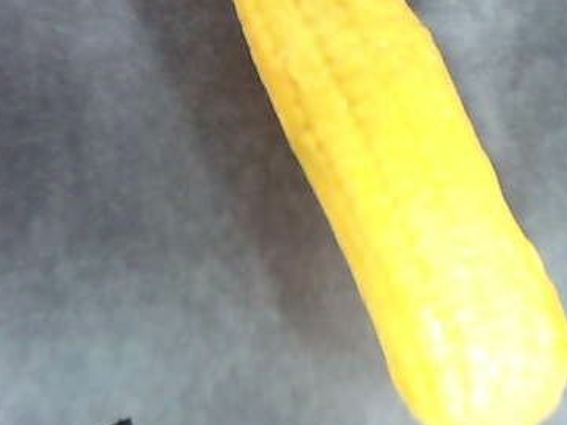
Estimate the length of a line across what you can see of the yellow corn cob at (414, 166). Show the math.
Real size ≈ 3.9 cm
Endpoints: (323, 206), (477, 139)
Size in pixels = √((477 - 323)² + (206 - 139)²) = 168 px
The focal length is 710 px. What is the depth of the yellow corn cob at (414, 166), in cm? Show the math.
Distance from the camera = focal length × real size / size in pixels = 710 × 3.9 / 168 = 16.5 cm
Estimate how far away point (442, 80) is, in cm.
16.1
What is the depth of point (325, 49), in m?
0.15
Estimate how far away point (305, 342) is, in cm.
20.1
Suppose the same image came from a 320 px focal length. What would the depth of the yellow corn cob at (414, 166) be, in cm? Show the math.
Distance from the camera = focal length × real size / size in pixels = 320 × 3.9 / 168 = 7.4 cm
